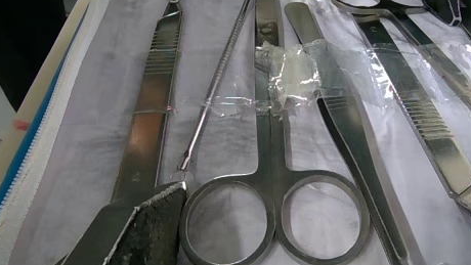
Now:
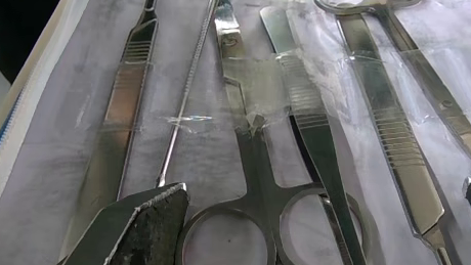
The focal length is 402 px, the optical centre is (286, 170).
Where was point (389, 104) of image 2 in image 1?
[413, 87]
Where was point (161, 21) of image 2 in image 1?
[186, 13]
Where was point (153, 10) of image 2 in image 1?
[178, 2]
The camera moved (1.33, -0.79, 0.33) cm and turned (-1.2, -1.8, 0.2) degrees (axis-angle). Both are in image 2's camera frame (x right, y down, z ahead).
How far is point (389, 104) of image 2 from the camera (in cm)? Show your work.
Match in image 1: (413, 87)
Lens distortion: small
Corrected for the turn = (413, 87) rotated by (1.2, 1.8, -0.2) degrees = (427, 77)
Disparity in x = 427 − 389 = 38 px
Pixels from centre = 427 − 286 = 141 px
Depth = (focal length × move right − pixels from centre × move ahead) / disparity = (402 × 1.33 − 141 × 0.33) / 38 = (534.66 − 46.53) / 38 = 488.13 / 38 = 12.8 cm
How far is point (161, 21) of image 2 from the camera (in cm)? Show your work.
Match in image 1: (186, 13)
Lens distortion: small
Corrected for the turn = (186, 13) rotated by (1.2, 1.8, -0.2) degrees = (198, 5)
Disparity in x = 198 − 161 = 37 px
Pixels from centre = 198 − 286 = -88 px
Depth = (focal length × move right − pixels from centre × move ahead) / disparity = (402 × 1.33 − (-88) × 0.33) / 37 = (534.66 − (-29.04)) / 37 = 563.7 / 37 = 15.2 cm
